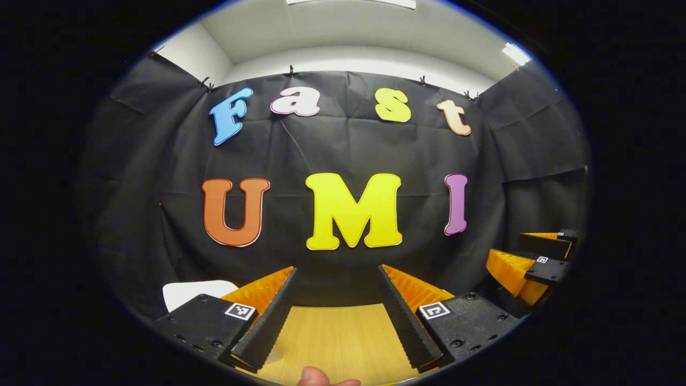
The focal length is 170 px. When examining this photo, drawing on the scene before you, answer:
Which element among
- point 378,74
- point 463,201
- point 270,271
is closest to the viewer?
point 270,271

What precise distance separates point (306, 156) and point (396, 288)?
61.1 cm

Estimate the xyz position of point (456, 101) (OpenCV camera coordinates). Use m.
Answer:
(0.726, -0.692, 0.741)

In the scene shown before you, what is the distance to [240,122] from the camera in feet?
2.106

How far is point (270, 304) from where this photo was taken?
0.260ft

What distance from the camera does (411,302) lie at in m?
0.084

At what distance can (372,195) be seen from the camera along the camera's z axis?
24.33 inches

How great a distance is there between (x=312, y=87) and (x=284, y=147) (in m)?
0.437

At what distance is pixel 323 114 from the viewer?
67.9 centimetres

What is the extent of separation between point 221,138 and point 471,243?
135.9cm

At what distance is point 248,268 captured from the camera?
21.00 inches

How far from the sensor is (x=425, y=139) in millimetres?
682

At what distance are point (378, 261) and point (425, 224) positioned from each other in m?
0.251

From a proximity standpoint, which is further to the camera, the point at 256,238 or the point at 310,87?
the point at 310,87

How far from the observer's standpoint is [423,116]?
0.721m

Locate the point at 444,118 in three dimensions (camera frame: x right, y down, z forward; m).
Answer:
(0.552, -0.484, 0.717)

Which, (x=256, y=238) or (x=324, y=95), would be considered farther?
(x=324, y=95)
